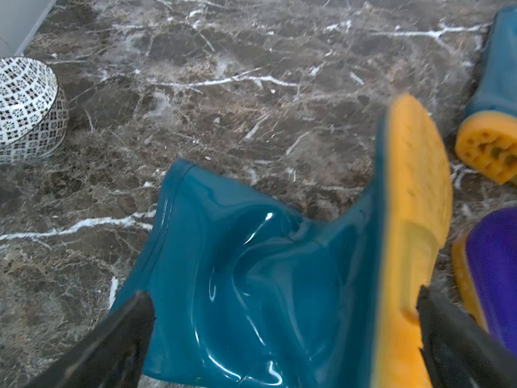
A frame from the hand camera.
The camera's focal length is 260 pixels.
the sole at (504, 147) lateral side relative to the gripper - Right
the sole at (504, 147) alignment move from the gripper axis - 23.0 cm to the right, 2.8 cm down
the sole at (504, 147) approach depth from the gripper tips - 18.5 cm
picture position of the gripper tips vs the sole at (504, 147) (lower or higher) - Lower
